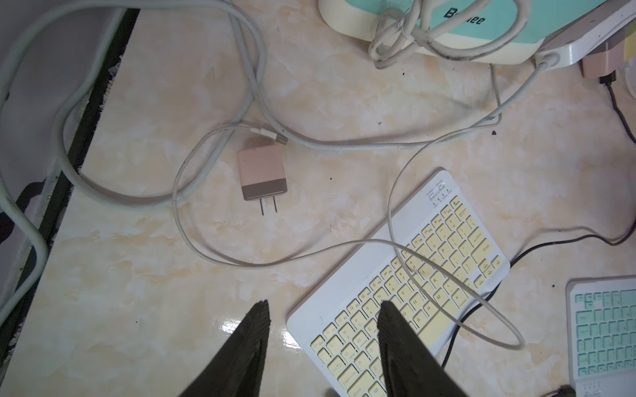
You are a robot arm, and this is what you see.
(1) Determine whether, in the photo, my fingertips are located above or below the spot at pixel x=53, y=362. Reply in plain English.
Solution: The fingertips appear above the spot at pixel x=53, y=362 in the photo.
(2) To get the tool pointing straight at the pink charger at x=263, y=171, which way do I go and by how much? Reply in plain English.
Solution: Along its own axes, the gripper should go toward the pink charger at x=263, y=171 by 2.1 inches to the left and 0.4 inches up.
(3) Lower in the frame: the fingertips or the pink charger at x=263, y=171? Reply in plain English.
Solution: The fingertips are lower in the frame.
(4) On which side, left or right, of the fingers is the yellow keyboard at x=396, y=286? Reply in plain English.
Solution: Measured against the claw, the yellow keyboard at x=396, y=286 lies right.
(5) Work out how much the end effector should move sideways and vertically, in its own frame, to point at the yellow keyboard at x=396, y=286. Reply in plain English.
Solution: To center the yellow keyboard at x=396, y=286 on the tool axis, the gripper moves 3.3 inches to the right and 4.5 inches down.
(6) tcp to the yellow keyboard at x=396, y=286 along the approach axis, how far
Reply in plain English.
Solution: Moving straight along its axis, the tool tip reaches the level of the yellow keyboard at x=396, y=286 after 4.5 inches.
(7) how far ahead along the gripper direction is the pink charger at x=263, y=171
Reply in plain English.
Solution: For the fingertips to be even with the pink charger at x=263, y=171, the arm must advance 5.1 inches.
